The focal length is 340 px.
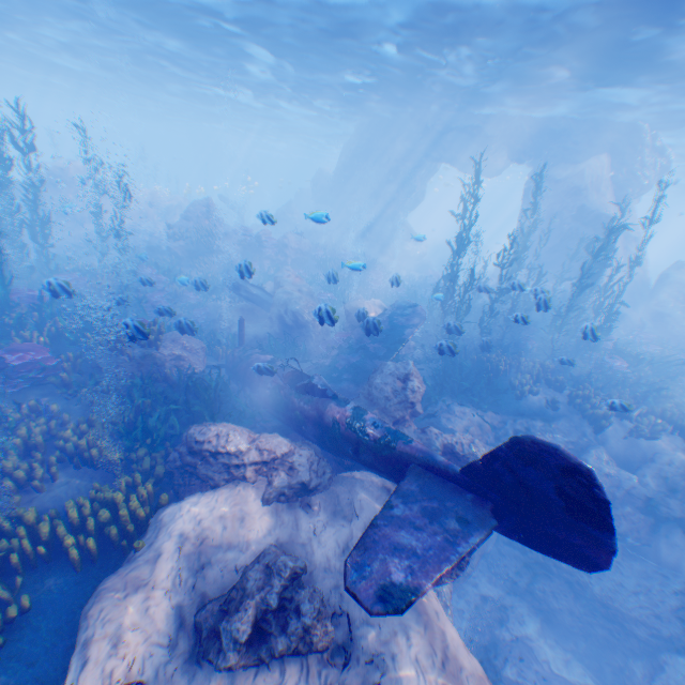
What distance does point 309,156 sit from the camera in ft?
240

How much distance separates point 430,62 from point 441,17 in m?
4.42

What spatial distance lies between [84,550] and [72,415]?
420 centimetres

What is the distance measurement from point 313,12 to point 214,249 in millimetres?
12743

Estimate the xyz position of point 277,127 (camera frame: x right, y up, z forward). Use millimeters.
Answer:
(-8118, 26903, 42938)

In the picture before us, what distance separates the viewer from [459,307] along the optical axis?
12609mm

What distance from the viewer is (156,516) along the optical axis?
19.8ft

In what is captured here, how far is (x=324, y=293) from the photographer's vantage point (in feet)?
66.6

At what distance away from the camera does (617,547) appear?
10484 mm

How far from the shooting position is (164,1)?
14.9 meters

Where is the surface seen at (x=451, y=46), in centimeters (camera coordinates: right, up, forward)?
(472, 1287, 1489)

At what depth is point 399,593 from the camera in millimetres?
3969

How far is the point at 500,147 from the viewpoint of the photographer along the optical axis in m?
25.4

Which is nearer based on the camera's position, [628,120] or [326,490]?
[326,490]

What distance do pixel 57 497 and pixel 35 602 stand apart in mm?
2044

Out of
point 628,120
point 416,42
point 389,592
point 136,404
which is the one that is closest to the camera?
point 389,592

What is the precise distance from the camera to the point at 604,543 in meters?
4.28

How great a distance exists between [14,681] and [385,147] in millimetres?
34734

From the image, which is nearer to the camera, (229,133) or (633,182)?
(633,182)

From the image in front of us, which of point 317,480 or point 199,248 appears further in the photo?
point 199,248

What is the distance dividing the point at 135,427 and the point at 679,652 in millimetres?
15348

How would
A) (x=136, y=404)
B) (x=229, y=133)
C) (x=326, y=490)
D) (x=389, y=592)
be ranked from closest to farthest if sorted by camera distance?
(x=389, y=592)
(x=326, y=490)
(x=136, y=404)
(x=229, y=133)

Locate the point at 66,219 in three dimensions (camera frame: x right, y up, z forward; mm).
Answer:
(-19111, 8498, 23750)
